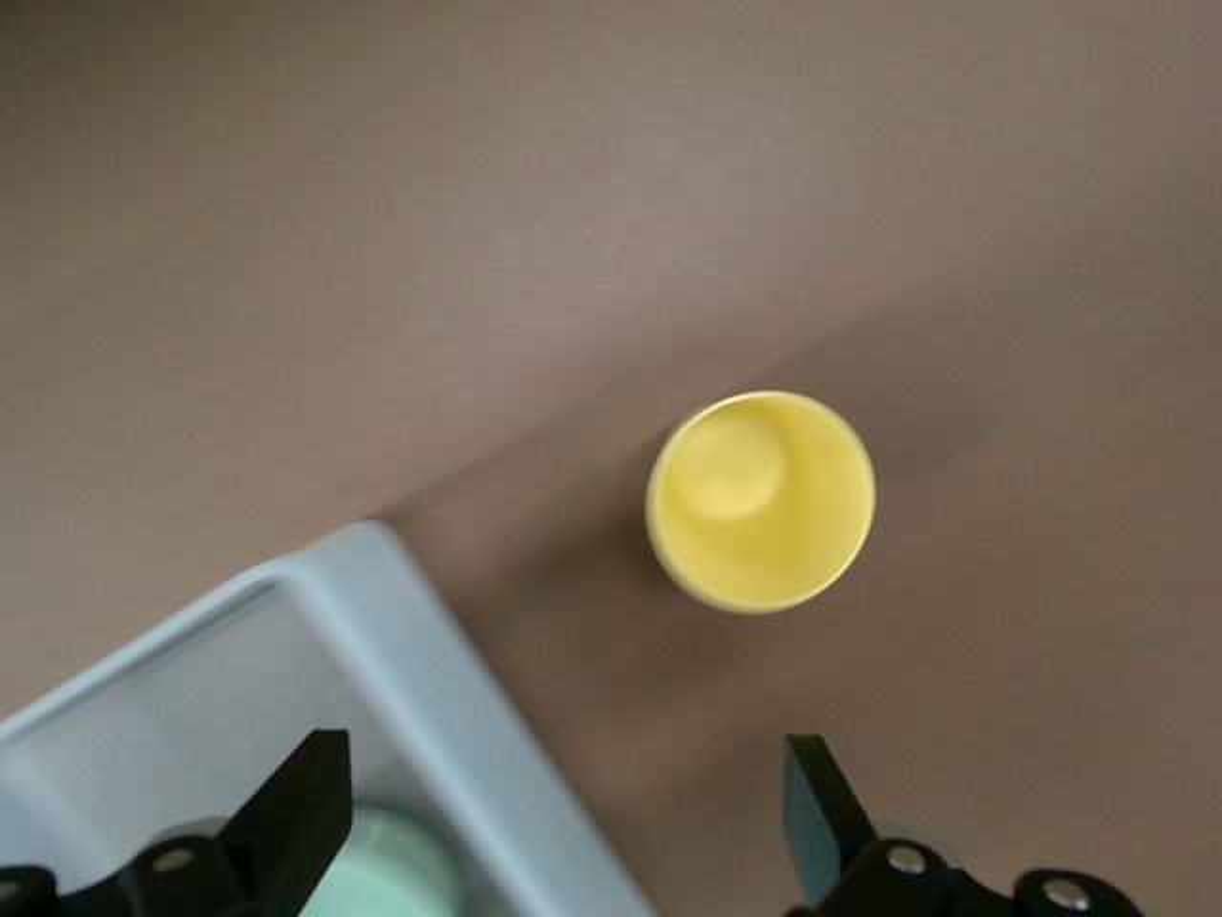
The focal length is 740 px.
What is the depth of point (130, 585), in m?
0.350
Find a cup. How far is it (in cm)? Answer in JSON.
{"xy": [762, 501], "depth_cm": 33.7}
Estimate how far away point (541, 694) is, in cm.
36.1
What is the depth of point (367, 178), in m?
0.316
